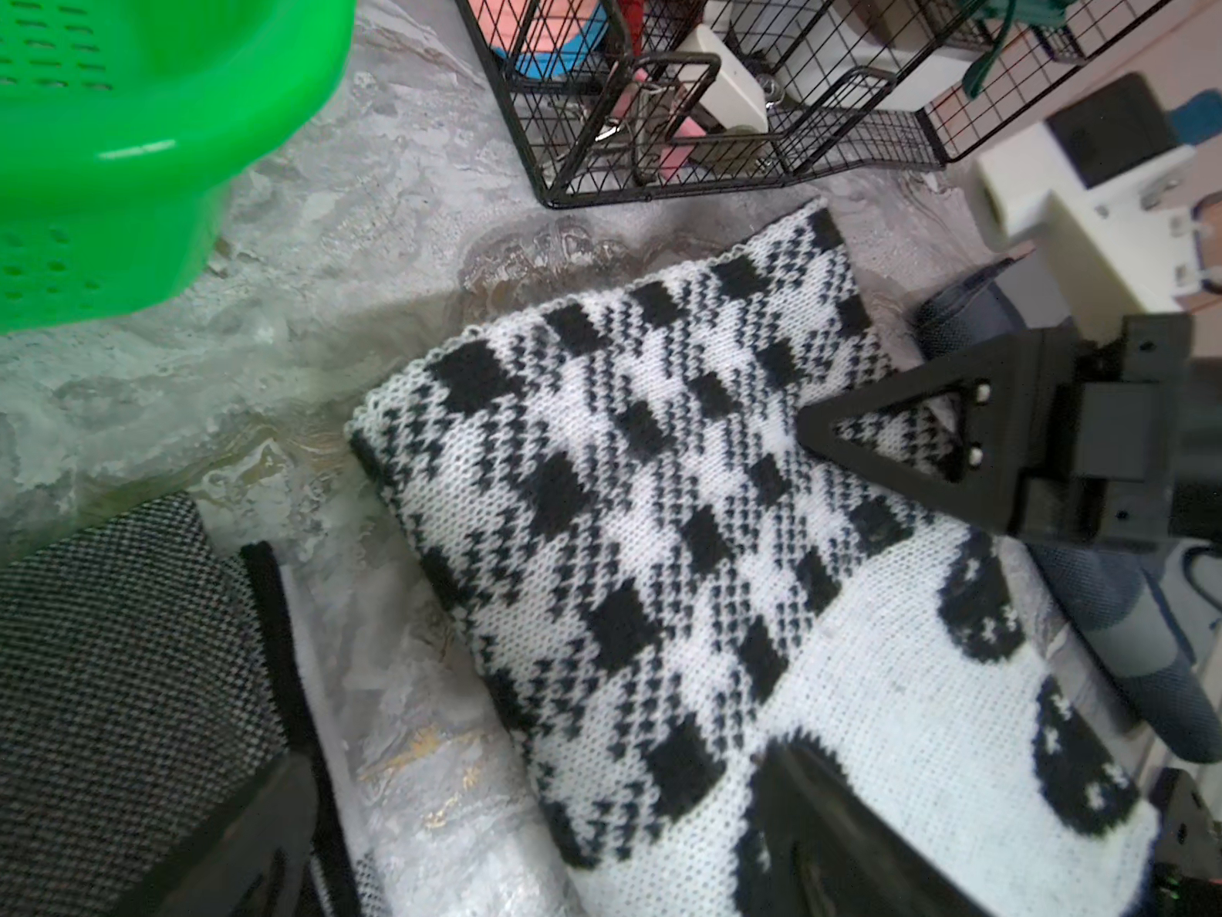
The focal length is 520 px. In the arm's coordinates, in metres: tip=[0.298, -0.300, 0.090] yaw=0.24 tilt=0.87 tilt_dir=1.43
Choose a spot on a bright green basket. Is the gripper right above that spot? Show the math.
Bright green basket: at (33, 140)
Where the gripper would land: (437, 721)
Gap right in the image ~ -0.085 m
Gap up in the image ~ 0.082 m
Image right, in the arm's axes = (cos(yaw), sin(yaw)) = (cos(0.24), sin(0.24)) = (0.971, 0.238)
Image up, in the arm's axes = (-sin(yaw), cos(yaw)) = (-0.238, 0.971)
Move = gap right * image right + gap up * image up = -0.085 * (0.971, 0.238) + 0.082 * (-0.238, 0.971) = (-0.102, 0.059) m
Target = tip + move = (0.298, -0.300) + (-0.102, 0.059) = (0.196, -0.241) m
Length of the move = sqrt((-0.102)**2 + 0.059**2) = 0.118 m
Lined up (within 0.02 m)? 0.118 >= 0.02, so no
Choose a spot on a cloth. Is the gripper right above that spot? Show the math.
Cloth: at (701, 603)
Where the gripper would land: (437, 721)
Gap right in the image ~ 0.080 m
Gap up in the image ~ 0.034 m
Image right, in the arm's axes = (cos(yaw), sin(yaw)) = (cos(0.24), sin(0.24)) = (0.971, 0.238)
Image up, in the arm's axes = (-sin(yaw), cos(yaw)) = (-0.238, 0.971)
Move = gap right * image right + gap up * image up = 0.080 * (0.971, 0.238) + 0.034 * (-0.238, 0.971) = (0.070, 0.052) m
Target = tip + move = (0.298, -0.300) + (0.070, 0.052) = (0.368, -0.248) m
Length of the move = sqrt(0.070**2 + 0.052**2) = 0.087 m
Lined up (within 0.02 m)? 0.087 >= 0.02, so no
